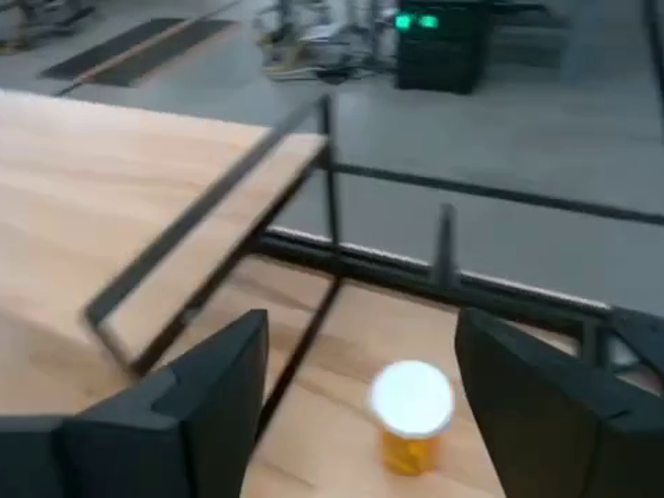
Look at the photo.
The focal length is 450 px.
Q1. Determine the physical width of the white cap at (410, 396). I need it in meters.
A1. 0.046 meters

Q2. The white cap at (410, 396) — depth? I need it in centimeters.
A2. 25.0 centimeters

